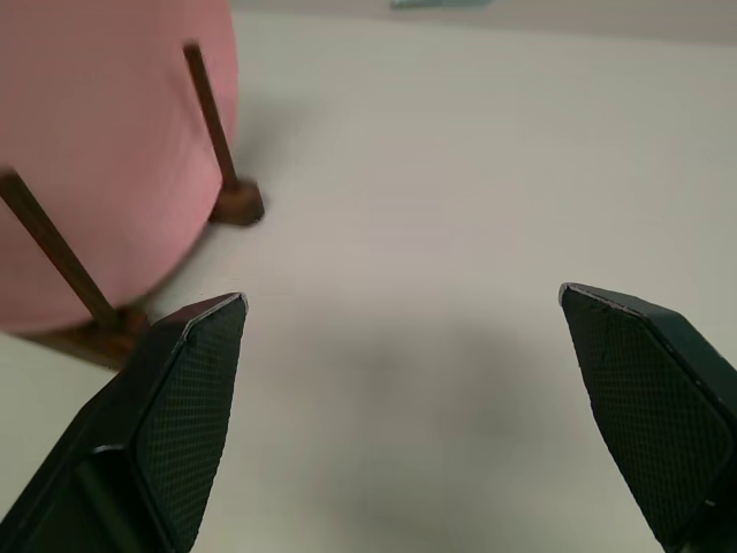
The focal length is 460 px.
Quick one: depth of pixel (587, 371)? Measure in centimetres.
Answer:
Roughly 9.1cm.
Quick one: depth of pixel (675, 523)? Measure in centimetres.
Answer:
Roughly 6.6cm.
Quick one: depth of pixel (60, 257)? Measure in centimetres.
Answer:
Roughly 16.1cm.
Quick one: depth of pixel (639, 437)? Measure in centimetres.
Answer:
Roughly 7.4cm.
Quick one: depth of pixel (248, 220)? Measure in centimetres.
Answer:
Roughly 27.3cm.
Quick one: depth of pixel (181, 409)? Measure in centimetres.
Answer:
Roughly 6.7cm.
